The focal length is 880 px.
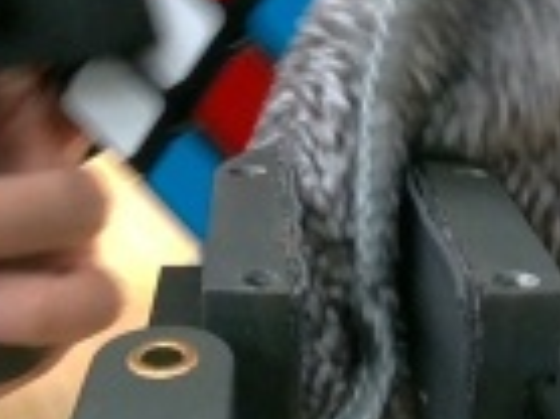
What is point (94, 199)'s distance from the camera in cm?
20.5

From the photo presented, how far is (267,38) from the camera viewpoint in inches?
4.01

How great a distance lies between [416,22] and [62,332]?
0.14 meters

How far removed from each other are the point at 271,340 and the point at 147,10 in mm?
57

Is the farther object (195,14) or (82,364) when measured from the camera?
(82,364)

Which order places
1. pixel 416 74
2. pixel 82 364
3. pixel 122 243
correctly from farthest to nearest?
pixel 122 243, pixel 82 364, pixel 416 74

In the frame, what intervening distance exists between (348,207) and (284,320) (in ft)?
0.07

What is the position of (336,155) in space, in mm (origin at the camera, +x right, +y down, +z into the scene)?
(6, -6, 91)

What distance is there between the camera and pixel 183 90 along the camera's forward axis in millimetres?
120

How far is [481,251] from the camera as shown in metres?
0.08

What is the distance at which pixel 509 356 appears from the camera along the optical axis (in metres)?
0.07

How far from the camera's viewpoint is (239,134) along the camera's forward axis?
0.391ft

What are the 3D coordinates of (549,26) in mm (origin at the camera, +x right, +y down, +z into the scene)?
(28, -19, 91)

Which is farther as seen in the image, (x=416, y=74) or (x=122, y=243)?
(x=122, y=243)

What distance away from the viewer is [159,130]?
12.6 centimetres

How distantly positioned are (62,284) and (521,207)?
0.447ft

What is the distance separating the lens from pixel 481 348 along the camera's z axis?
75 mm

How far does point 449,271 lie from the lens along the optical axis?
0.08m

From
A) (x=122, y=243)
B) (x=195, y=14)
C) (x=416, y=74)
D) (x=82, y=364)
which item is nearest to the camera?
(x=416, y=74)

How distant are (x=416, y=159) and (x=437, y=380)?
24 millimetres

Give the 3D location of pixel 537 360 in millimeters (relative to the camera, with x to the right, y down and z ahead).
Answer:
(22, 13, 75)

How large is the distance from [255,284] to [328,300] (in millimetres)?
16
